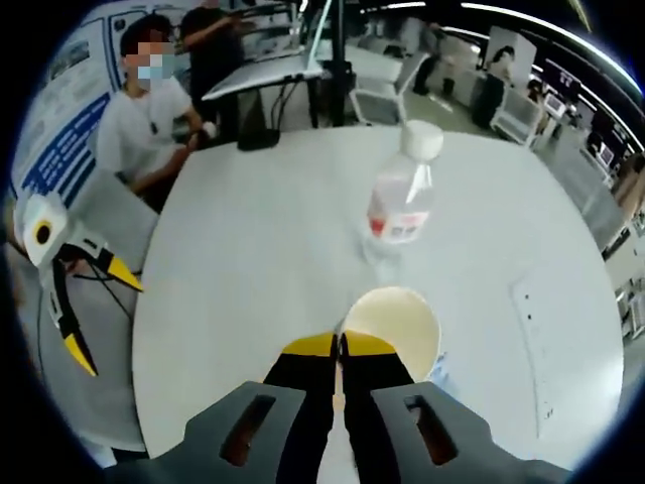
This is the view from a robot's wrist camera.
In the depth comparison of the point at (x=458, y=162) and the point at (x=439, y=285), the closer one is the point at (x=439, y=285).
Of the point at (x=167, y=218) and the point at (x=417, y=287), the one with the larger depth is the point at (x=167, y=218).
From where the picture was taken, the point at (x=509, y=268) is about 25 centimeters away.
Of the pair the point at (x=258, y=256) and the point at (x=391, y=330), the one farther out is the point at (x=258, y=256).
